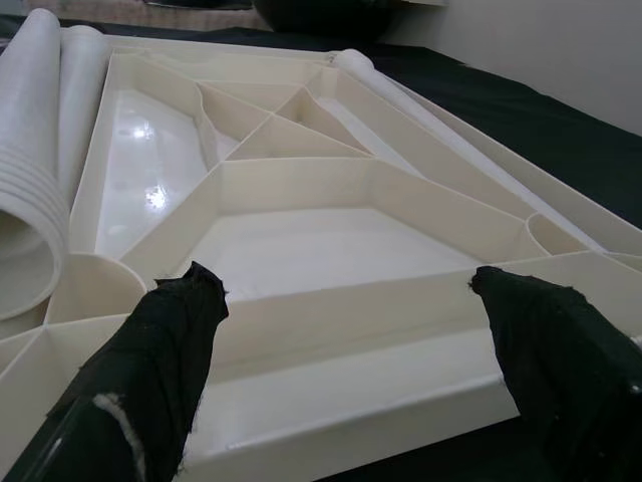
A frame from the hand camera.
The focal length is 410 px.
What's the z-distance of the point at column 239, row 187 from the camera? 22.7 centimeters
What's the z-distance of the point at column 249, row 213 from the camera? 23.7 centimeters
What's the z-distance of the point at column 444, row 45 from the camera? 84.8 centimeters
